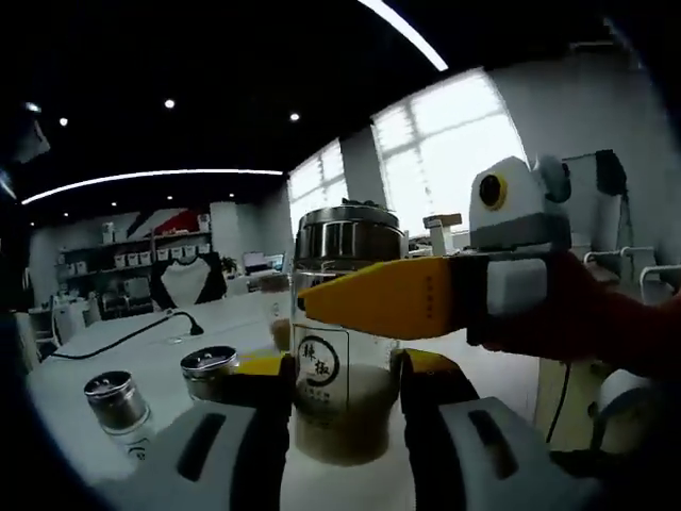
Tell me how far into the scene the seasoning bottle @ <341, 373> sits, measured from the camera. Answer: 8.2 cm
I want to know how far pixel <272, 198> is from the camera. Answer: 487.0 cm
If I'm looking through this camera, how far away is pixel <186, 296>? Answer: 92.3 cm
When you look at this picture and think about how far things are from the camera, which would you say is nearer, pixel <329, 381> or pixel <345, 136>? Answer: pixel <329, 381>
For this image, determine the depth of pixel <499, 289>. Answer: 6.4 cm
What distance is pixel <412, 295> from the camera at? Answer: 6.4 cm
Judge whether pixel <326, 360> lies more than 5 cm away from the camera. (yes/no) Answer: yes
